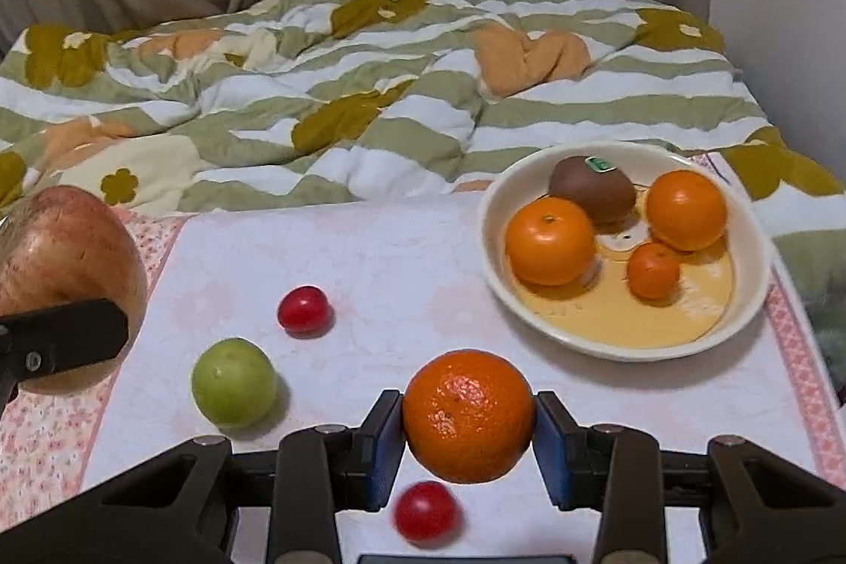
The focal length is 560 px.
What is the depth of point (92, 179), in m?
0.758
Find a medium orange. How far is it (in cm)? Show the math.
Position in the image: (550, 235)
Edges: (505, 241), (594, 241)
Apparent size = 594 - 505 = 89 px
Physical size ≈ 5.6 cm
Depth = focal length × physical size / apparent size = 560 × 5.6 / 89 = 35.2 cm
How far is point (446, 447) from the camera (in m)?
0.124
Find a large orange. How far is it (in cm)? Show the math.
Position in the image: (467, 407)
Edges: (468, 349), (468, 482)
Apparent size = 482 - 349 = 133 px
Physical size ≈ 3.2 cm
Depth = focal length × physical size / apparent size = 560 × 3.2 / 133 = 13.5 cm
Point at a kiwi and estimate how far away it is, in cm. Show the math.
Position in the image: (596, 184)
Edges: (557, 163), (632, 211)
Apparent size = √((632 - 557)² + (211 - 163)²) = 89 px
Physical size ≈ 6.3 cm
Depth = focal length × physical size / apparent size = 560 × 6.3 / 89 = 39.6 cm
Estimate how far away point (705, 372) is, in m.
0.316
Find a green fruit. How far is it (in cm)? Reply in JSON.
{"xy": [234, 380], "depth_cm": 28.6}
